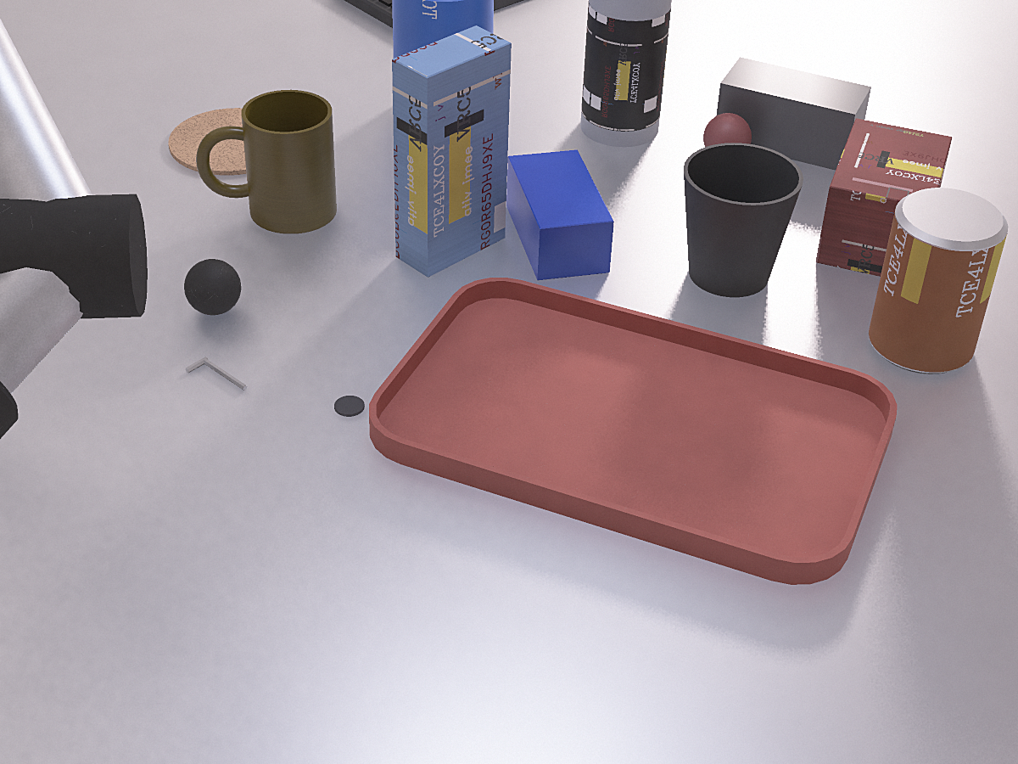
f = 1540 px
Question: camera to the block near (794, 109) distance pls
Report lengths in cm. Digits only.
Answer: 126.4

Question: Camera-to-pixel (766, 176) range? Report lengths in cm. Digits only.
Answer: 113.6

Question: I'd like to know which is nearer the camera: the box near (875, 190) or pixel (425, 657).
Answer: pixel (425, 657)

